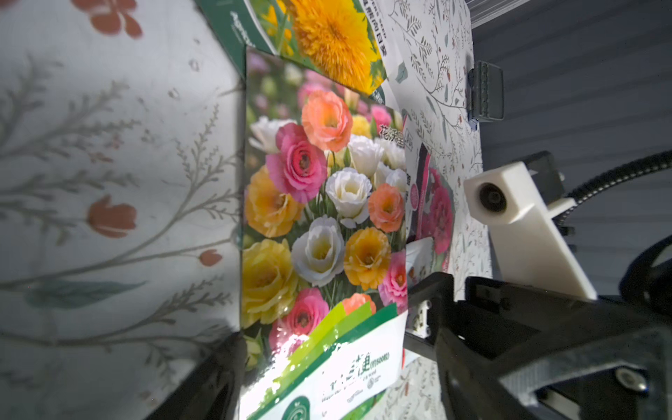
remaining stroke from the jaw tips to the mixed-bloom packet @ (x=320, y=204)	2 in
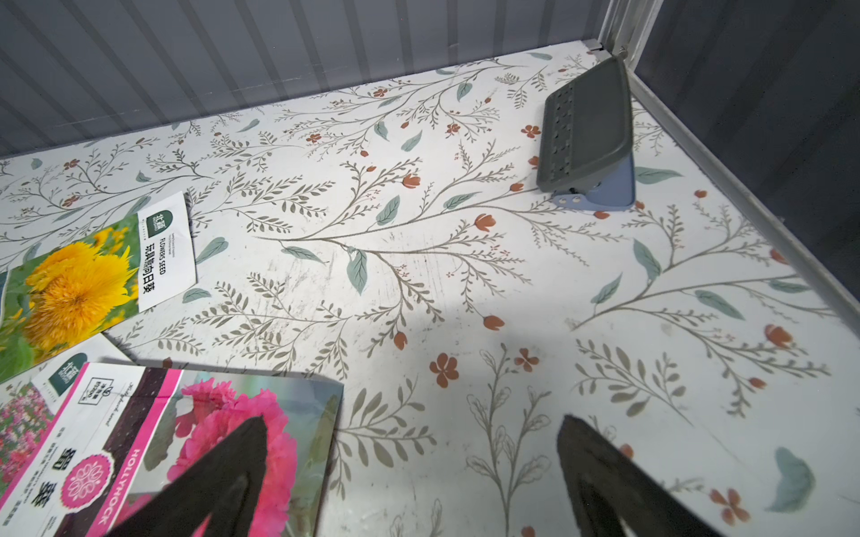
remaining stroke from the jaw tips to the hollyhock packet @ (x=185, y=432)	2 in
